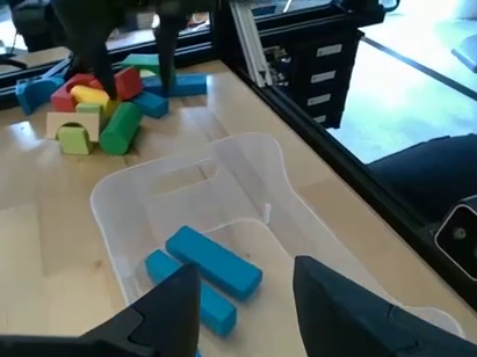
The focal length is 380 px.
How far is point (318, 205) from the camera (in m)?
0.34
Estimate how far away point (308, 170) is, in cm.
37.2
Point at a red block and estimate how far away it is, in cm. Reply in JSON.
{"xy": [129, 82], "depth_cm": 45.1}
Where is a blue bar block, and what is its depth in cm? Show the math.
Location: (152, 103)
Endpoints: (135, 97), (168, 113)
Apparent span = sqrt((168 - 135)**2 + (113 - 97)**2) = 37 px
Physical span ~ 4.6 cm
Depth = focal length * physical span / apparent span = 380 * 4.6 / 37 = 47.2 cm
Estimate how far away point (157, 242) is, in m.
0.32
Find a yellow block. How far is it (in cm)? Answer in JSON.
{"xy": [85, 94], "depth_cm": 44.7}
